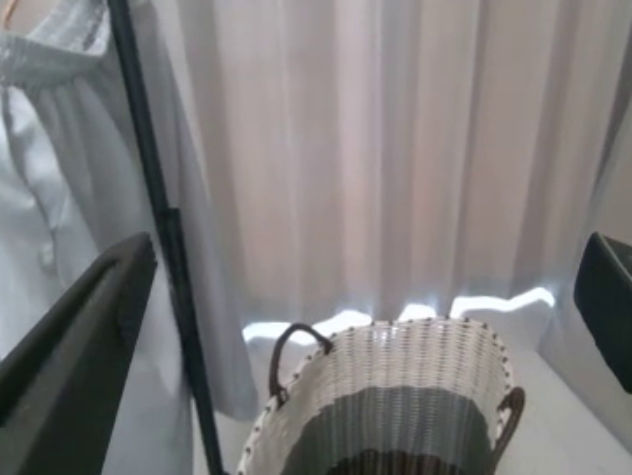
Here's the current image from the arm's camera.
greater camera distance (the spot at pixel 317,414, the spot at pixel 597,165):
The spot at pixel 597,165
more distant of the spot at pixel 603,444 / the spot at pixel 163,120:
The spot at pixel 603,444
the spot at pixel 449,137 depth value:
141 cm
which farther the spot at pixel 622,107 vs the spot at pixel 326,354:
The spot at pixel 622,107
Euclidean the spot at pixel 449,137–the spot at pixel 597,165:
47 cm
